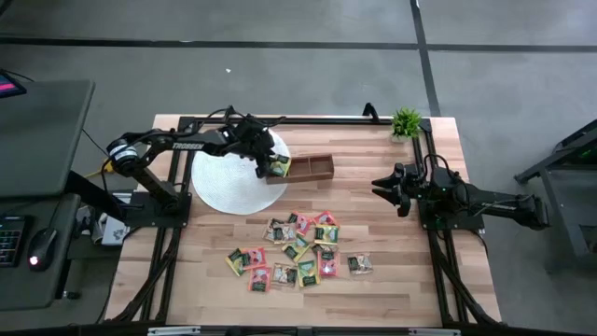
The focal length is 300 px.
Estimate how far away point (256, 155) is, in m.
0.98
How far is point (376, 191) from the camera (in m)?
0.89
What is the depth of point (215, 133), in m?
0.85
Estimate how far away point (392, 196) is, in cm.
88.5
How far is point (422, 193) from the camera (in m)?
0.87
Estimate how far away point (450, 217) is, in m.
0.94
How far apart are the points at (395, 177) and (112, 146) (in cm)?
76.8
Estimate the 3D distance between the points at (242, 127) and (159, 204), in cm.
34.3
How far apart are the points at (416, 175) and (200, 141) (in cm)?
60.0
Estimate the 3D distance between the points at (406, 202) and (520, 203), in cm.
32.9
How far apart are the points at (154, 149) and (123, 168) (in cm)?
7.7
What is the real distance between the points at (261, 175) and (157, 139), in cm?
35.3
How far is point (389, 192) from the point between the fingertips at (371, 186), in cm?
5.8
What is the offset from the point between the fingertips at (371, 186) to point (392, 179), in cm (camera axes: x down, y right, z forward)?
-2.0, 6.4, 0.3
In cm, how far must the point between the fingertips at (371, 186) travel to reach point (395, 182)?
7.9
